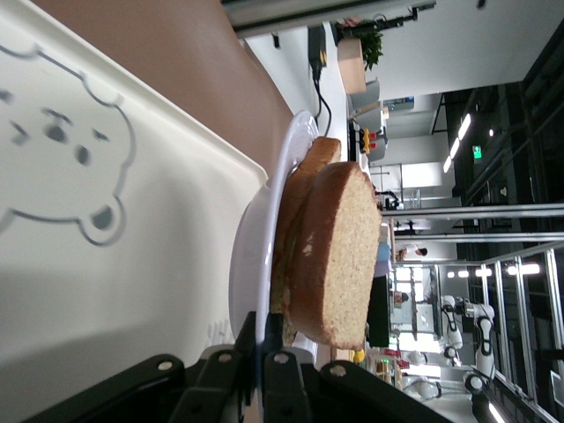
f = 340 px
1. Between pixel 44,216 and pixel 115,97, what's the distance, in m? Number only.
0.093
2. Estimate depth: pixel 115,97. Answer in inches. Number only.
8.8
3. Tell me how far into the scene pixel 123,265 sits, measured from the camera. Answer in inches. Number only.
8.8
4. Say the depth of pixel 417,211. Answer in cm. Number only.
137.3
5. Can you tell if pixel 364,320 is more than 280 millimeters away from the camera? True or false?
false
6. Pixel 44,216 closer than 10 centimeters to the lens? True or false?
false
